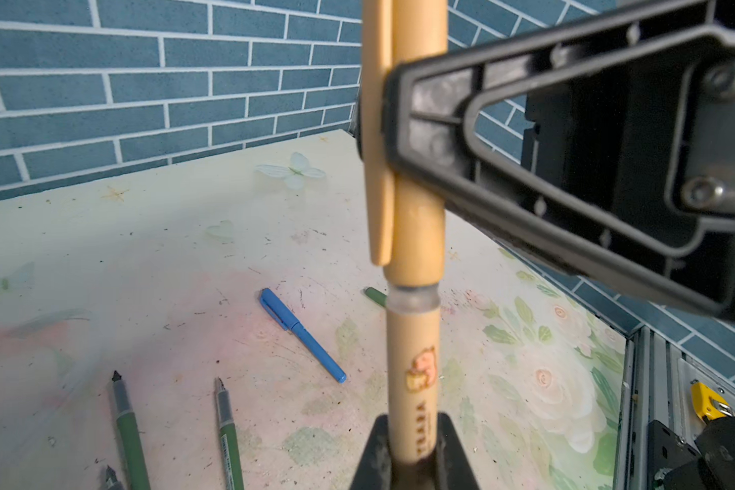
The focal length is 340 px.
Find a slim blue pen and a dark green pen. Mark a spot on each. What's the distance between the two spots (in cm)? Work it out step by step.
Slim blue pen: at (279, 312), depth ~ 38.2 cm
Dark green pen: at (226, 419), depth ~ 29.3 cm
Gap across the image ~ 6.6 cm
Depth gap = 38.2 - 29.3 = 8.9 cm
Straight-line distance = sqrt(gap across the image**2 + depth gap**2) = sqrt(6.6**2 + 8.9**2) = 11.1 cm
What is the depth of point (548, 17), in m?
0.554
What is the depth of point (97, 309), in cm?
32.7
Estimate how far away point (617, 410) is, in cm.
46.5
